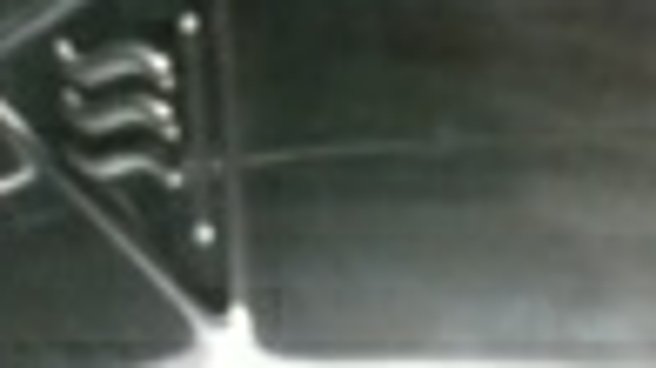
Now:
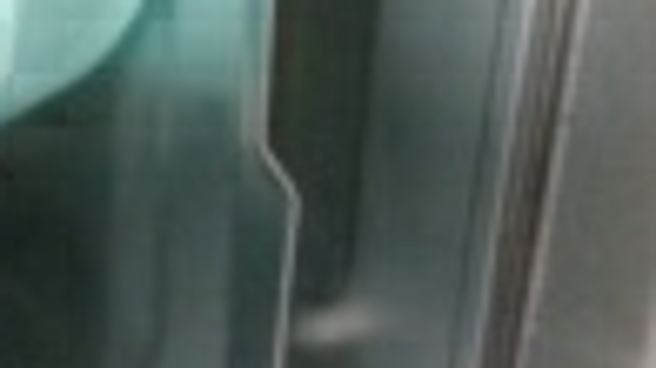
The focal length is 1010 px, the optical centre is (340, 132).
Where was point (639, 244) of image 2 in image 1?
out of view
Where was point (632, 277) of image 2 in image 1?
out of view
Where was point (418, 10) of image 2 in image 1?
out of view
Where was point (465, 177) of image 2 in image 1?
out of view
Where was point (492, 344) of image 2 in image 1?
out of view
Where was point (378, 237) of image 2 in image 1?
out of view
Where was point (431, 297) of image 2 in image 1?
out of view
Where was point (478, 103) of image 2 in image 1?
out of view
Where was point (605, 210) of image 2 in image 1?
out of view
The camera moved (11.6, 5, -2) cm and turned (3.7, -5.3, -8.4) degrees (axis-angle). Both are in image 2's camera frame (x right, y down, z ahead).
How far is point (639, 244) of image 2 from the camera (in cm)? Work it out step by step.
Match in image 1: out of view, so can't triangulate
Depth ~ 23.0 cm
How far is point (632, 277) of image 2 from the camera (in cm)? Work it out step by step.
Match in image 1: out of view, so can't triangulate
Depth ~ 23.3 cm
